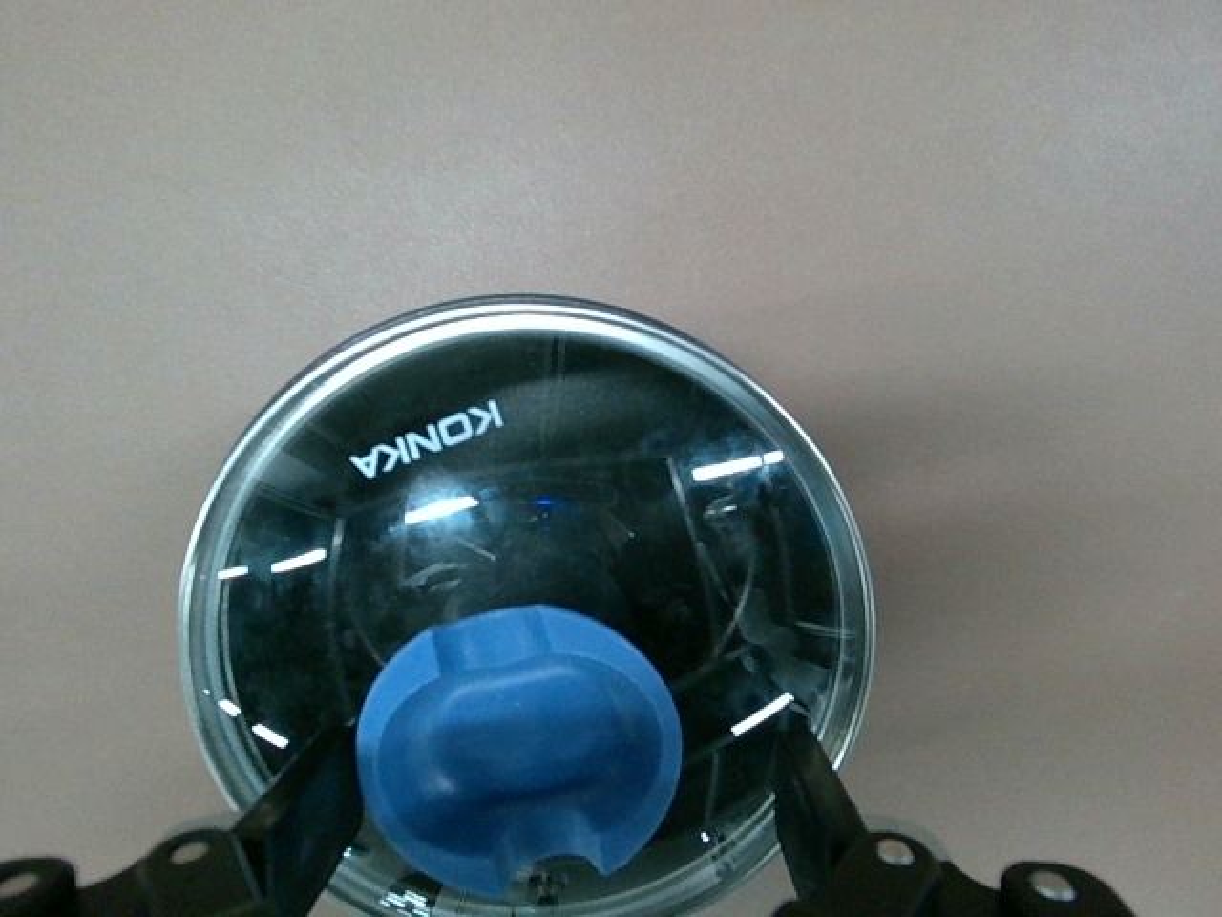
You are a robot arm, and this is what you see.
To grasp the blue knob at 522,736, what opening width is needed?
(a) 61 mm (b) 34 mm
(a) 61 mm
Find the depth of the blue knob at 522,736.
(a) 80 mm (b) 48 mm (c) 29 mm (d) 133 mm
(d) 133 mm
